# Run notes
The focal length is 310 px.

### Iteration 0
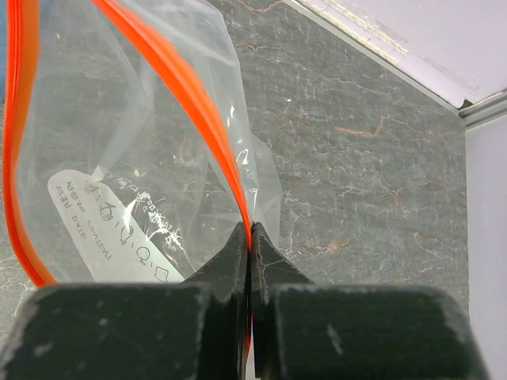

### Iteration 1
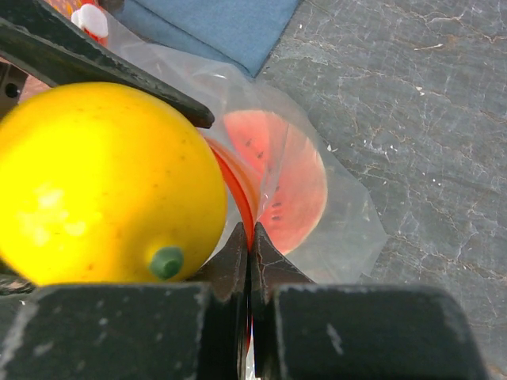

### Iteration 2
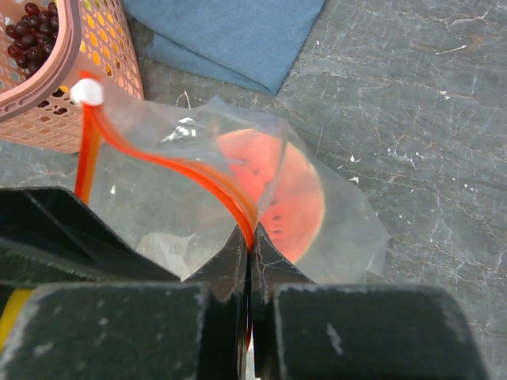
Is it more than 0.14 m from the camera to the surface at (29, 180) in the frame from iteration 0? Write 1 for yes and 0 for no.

1

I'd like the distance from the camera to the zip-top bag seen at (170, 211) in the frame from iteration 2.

About 0.399 m

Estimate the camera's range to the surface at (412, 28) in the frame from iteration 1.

About 0.372 m

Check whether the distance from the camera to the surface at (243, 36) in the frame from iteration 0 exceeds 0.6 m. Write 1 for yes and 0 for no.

0

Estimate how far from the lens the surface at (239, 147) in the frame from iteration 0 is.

About 0.367 m

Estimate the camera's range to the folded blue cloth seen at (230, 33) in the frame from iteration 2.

About 0.408 m

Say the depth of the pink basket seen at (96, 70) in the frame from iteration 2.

About 0.311 m

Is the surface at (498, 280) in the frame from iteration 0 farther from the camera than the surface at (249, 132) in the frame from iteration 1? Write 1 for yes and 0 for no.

1

